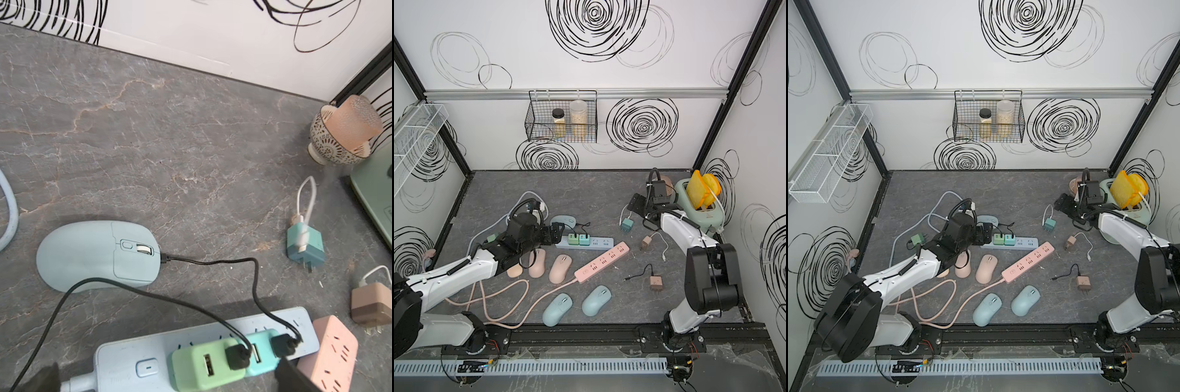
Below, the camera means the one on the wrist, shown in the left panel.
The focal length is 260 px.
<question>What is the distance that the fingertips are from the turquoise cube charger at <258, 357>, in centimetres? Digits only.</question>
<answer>12</answer>
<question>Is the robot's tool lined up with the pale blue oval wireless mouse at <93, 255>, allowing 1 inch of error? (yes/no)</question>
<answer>no</answer>
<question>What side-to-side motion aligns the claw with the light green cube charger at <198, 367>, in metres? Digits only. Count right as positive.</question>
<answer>0.02</answer>
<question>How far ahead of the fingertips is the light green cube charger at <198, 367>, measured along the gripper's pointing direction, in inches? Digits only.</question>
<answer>2</answer>
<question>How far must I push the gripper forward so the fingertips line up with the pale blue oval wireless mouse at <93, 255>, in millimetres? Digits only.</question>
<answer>121</answer>
